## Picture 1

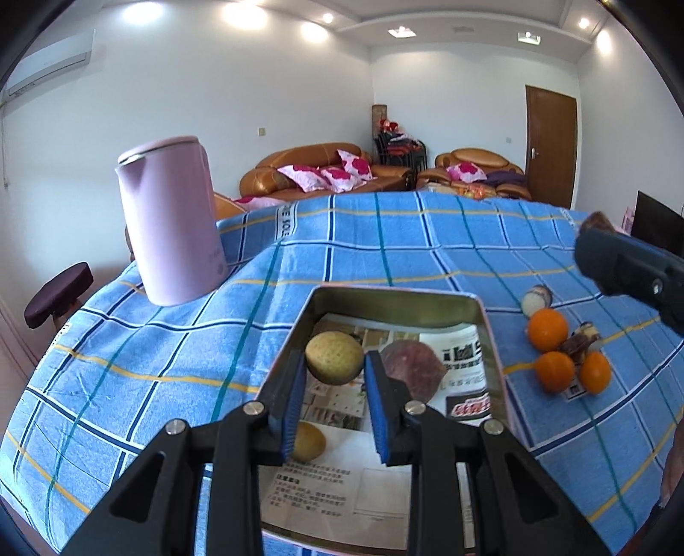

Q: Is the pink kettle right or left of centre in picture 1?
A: left
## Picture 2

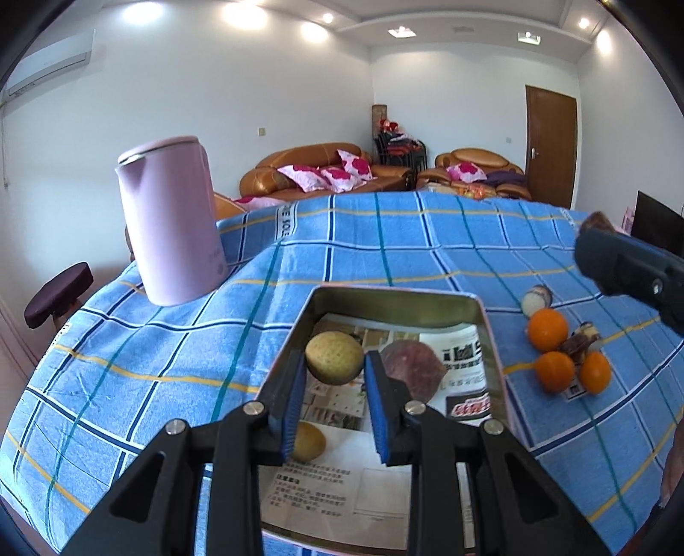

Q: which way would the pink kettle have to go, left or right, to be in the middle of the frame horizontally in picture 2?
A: right
